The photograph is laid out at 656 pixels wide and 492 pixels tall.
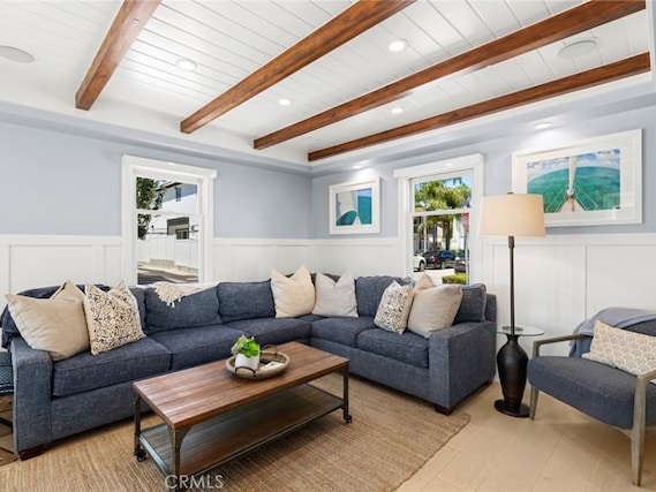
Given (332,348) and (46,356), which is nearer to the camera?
(46,356)

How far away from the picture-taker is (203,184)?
4.06 meters

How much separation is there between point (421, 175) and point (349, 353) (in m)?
2.15

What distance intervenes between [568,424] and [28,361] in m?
3.60

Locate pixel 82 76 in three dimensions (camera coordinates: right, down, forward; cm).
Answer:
(-189, -130, 258)

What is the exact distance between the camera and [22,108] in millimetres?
2625

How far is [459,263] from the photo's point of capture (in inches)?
151

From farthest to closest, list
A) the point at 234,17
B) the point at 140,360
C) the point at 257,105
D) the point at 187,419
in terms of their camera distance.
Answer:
the point at 257,105, the point at 140,360, the point at 234,17, the point at 187,419

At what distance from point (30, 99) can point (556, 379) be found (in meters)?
4.38

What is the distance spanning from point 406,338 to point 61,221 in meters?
3.22

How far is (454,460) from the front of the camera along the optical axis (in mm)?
2115

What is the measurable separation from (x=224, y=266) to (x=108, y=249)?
4.15 ft

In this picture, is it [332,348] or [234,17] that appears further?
[332,348]

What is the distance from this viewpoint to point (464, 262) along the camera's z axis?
3783 millimetres

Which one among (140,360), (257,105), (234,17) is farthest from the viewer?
(257,105)

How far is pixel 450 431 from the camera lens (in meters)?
2.43

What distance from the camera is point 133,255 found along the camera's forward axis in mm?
3451

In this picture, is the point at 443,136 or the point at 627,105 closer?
the point at 627,105

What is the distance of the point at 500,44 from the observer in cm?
214

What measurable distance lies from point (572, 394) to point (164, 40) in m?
3.39

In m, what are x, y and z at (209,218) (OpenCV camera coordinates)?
(-1.41, -0.33, 4.04)

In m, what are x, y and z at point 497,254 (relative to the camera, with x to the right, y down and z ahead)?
(1.65, 0.08, 3.46)

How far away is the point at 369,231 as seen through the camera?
4488 millimetres
